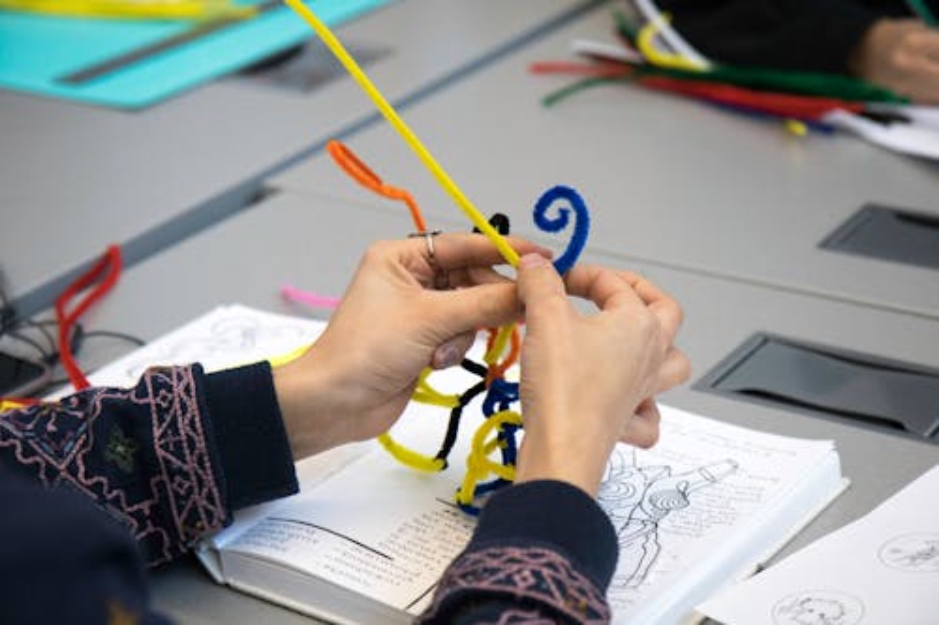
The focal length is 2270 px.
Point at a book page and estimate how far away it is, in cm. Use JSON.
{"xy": [372, 522], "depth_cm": 135.4}
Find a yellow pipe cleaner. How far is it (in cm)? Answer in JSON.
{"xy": [660, 55], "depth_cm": 214.7}
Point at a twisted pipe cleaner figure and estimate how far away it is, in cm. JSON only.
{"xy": [492, 355], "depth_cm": 137.3}
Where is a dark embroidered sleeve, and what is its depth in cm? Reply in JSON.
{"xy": [532, 562], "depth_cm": 117.2}
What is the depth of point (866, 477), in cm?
140.9
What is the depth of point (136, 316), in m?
1.685
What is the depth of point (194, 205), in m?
1.864
